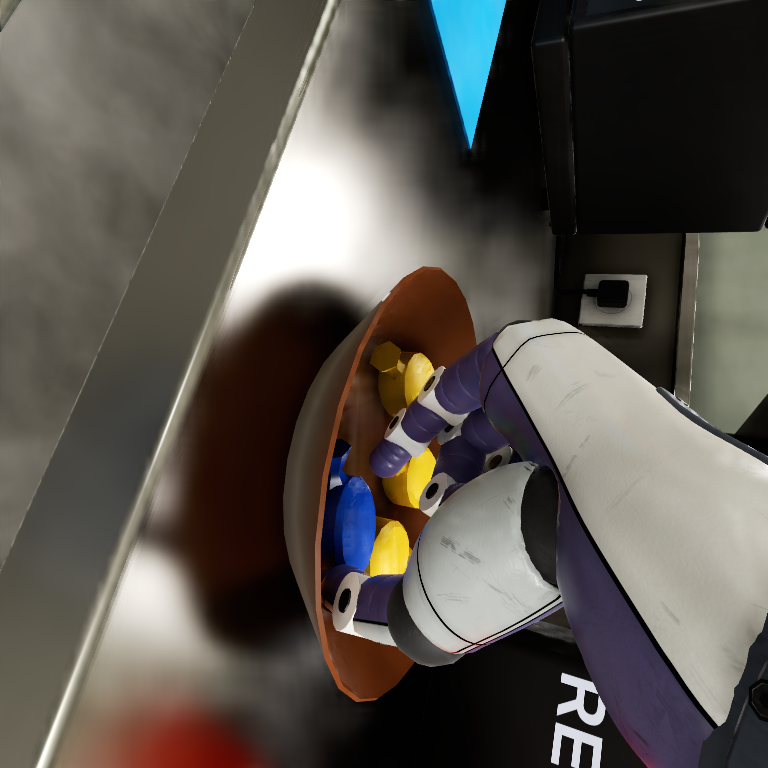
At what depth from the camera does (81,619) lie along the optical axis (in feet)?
0.378

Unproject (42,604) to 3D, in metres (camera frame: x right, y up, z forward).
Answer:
(-0.080, -0.052, 0.121)

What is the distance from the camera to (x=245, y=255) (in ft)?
0.479

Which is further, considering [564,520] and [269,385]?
[269,385]

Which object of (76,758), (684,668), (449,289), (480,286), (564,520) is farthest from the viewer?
(480,286)

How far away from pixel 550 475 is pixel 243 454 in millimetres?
93

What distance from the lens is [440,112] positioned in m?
0.272

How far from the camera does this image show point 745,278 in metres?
0.733

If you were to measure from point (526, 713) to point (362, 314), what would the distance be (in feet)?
0.908

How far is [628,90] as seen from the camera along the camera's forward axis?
409mm

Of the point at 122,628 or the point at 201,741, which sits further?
the point at 201,741

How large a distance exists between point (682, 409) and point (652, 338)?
699mm

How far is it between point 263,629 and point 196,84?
54.5 cm

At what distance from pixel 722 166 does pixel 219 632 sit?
0.530 m

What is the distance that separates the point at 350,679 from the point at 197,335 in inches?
4.92

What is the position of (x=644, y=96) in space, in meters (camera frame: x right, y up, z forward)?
(0.208, 0.229, 0.410)

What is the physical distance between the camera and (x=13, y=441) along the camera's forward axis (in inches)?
15.68

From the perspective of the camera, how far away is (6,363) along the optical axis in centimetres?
38.8

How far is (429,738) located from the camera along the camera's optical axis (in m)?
0.337

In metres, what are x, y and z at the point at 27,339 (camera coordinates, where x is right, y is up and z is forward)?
(-0.277, 0.035, 0.400)

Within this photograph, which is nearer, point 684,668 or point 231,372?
point 684,668

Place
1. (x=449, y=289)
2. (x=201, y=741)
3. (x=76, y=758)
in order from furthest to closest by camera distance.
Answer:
(x=449, y=289), (x=201, y=741), (x=76, y=758)

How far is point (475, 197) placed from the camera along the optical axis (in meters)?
0.347
